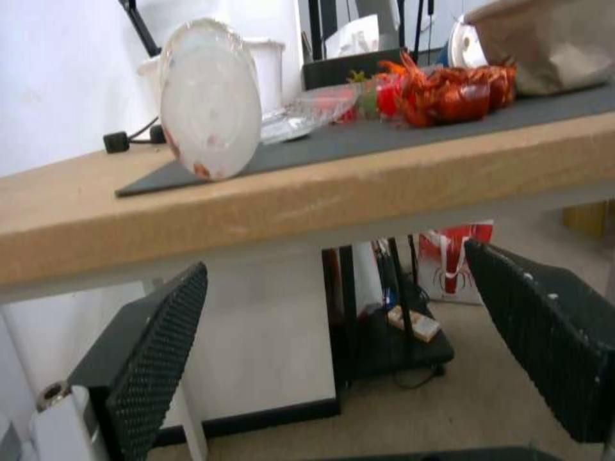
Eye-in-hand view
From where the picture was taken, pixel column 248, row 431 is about 1.029 m away.
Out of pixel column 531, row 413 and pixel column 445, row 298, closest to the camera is pixel column 531, row 413.
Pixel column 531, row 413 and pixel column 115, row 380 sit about 1.184 m from each other.
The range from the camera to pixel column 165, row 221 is 0.164 m.
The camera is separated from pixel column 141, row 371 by 0.077 m.
